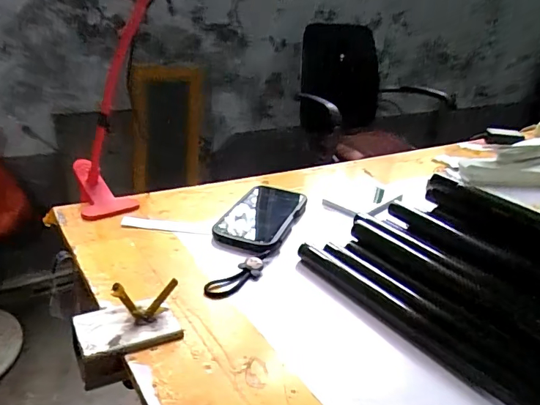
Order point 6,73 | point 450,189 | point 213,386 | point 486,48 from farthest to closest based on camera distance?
point 486,48
point 6,73
point 450,189
point 213,386

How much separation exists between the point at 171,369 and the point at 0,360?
1.073 m

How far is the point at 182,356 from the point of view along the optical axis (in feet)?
1.189

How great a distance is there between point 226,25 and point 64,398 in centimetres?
131.9

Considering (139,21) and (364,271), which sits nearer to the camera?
(364,271)

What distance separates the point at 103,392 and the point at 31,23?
108.3cm

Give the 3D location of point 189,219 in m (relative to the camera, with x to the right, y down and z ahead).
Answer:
(-0.104, 0.022, 0.576)

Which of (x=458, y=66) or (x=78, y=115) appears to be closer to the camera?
(x=78, y=115)

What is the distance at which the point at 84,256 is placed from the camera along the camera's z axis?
47.5 centimetres

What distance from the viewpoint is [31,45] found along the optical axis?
1.361 meters

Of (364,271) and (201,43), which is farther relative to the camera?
(201,43)

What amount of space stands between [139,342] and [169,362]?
0.103 feet

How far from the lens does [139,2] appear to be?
1.518 metres

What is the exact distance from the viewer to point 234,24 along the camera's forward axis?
1669 mm

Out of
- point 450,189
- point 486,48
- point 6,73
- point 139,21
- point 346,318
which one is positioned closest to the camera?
point 346,318

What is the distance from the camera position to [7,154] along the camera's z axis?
1.436 metres

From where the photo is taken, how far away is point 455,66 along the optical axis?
2275 mm

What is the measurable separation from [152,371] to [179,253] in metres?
0.172

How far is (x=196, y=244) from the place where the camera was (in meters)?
0.526

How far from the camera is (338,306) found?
45.5cm

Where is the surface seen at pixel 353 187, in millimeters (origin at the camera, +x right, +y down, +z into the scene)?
(137, -23, 750)

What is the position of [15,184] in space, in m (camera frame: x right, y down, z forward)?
(-0.787, -0.053, 1.375)

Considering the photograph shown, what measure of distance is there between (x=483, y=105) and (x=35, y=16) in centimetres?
215.8
